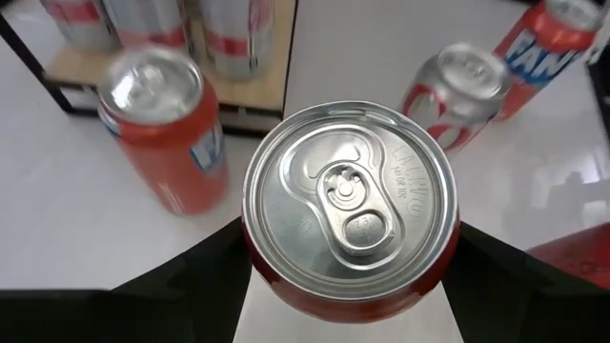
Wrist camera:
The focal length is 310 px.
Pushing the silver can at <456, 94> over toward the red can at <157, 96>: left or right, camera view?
Left.

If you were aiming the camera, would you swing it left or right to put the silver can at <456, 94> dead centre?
Right.

